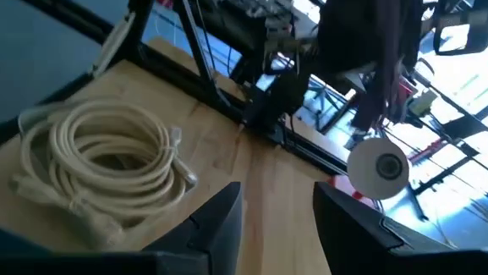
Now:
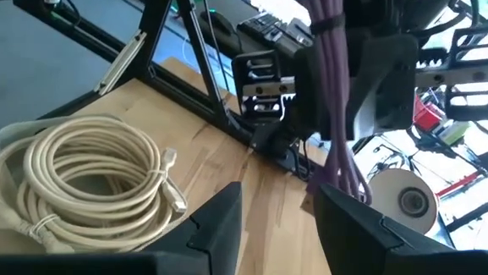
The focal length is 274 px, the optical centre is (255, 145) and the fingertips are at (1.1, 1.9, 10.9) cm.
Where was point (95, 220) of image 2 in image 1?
[120, 193]
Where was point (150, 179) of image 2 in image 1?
[163, 156]
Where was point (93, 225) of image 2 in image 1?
[120, 197]
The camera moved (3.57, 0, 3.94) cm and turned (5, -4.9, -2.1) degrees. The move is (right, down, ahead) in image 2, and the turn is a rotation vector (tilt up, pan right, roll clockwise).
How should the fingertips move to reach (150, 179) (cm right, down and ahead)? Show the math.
In image 1: (163, 156)
Lens distortion: small
Without the rotation = (163, 156) rotated by (-5, 4.9, 2.1) degrees = (187, 177)
Shift in x = 187 - 150 = 37 px
Pixels from centre = 187 - 255 = -68 px
Depth = (focal length * move right - pixels from centre * move ahead) / shift = (274 * 3.57 - (-68) * 3.94) / 37 = (978.18 - (-267.92)) / 37 = 1246.1 / 37 = 33.7 cm
Right of the camera = (x - centre x) * depth / focal length = (150 - 255) * 33.7 / 274 = -12.9 cm
Down from the camera = (y - centre y) * depth / focal length = (179 - 145) * 33.7 / 274 = 4.2 cm
From the fingertips = (right, down, depth) - fingertips = (-12.9, 4.2, 33.7) - (1.1, 1.9, 10.9) = (-14.0, 2.3, 22.8) cm
Between the fingers? no
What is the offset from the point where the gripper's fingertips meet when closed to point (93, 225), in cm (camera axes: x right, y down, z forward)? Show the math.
In image 1: (120, 197)
Lens distortion: small
Without the rotation = (120, 197) rotated by (-5, 4.9, 2.1) degrees = (144, 215)
Shift in x = 144 - 93 = 51 px
Pixels from centre = 144 - 255 = -111 px
Depth = (focal length * move right - pixels from centre * move ahead) / shift = (274 * 3.57 - (-111) * 3.94) / 51 = (978.18 - (-437.34)) / 51 = 1415.52 / 51 = 27.8 cm
Right of the camera ~ -16.6 cm
Down from the camera ~ 8.2 cm
From the fingertips = (right, down, depth) - fingertips = (-16.6, 8.2, 27.8) - (1.1, 1.9, 10.9) = (-17.7, 6.3, 16.9) cm
Between the fingers? no
